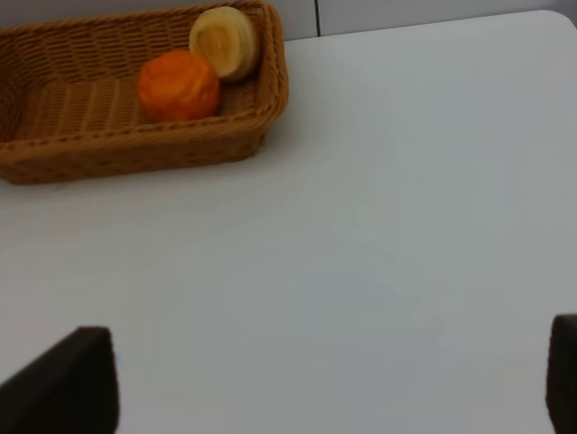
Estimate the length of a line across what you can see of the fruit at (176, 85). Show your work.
Actual span ≈ 7.2 cm
Opposite edges: (137, 88), (219, 82)
Span in the image = √((219 - 137)² + (88 - 82)²) = 82 px
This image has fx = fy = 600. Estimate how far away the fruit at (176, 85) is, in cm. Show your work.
Distance from the camera = focal length × actual span / span in the image = 600 × 7.2 / 82 = 52.7 cm
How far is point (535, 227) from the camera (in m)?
0.47
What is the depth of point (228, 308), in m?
0.44
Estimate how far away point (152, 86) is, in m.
0.53
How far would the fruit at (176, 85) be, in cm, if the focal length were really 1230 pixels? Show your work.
Distance from the camera = focal length × actual span / span in the image = 1230 × 7.2 / 82 = 108.0 cm
